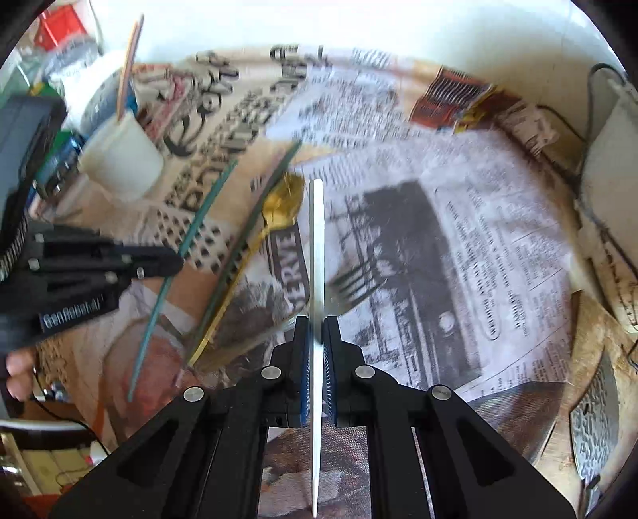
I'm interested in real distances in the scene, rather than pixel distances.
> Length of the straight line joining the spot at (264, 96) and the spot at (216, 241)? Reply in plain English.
roughly 22.2 centimetres
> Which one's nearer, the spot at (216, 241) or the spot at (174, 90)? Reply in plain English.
That's the spot at (216, 241).
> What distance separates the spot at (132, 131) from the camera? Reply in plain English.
18.5 centimetres.
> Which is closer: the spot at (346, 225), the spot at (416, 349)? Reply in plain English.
The spot at (416, 349) is the nearer one.
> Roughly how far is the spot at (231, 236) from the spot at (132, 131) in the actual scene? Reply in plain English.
Looks like 17.6 centimetres.
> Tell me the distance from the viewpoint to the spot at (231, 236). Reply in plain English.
Roughly 20.1 centimetres from the viewpoint.
